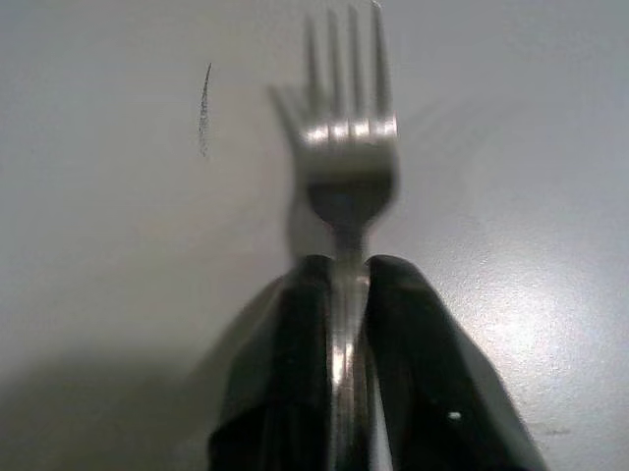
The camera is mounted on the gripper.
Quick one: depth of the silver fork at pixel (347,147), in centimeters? 11.9 cm
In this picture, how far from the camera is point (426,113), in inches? 4.8 in
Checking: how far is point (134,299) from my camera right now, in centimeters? 11.2 cm
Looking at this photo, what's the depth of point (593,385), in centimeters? 10.2 cm
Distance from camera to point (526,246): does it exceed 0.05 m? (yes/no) yes
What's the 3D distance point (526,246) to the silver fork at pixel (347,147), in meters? 0.059 m
